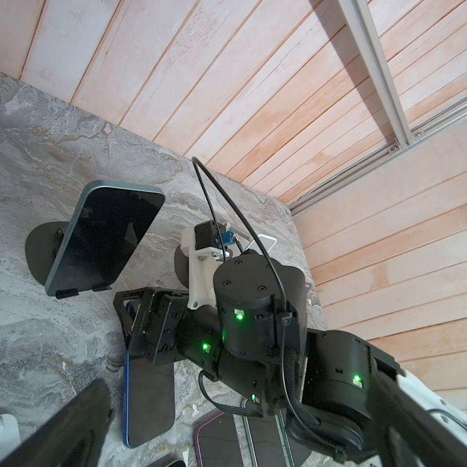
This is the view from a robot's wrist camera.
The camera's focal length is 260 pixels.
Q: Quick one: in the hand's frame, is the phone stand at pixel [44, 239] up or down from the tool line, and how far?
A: 46 mm down.
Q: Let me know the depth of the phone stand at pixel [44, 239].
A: 304 mm.
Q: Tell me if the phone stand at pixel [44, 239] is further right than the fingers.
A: No.
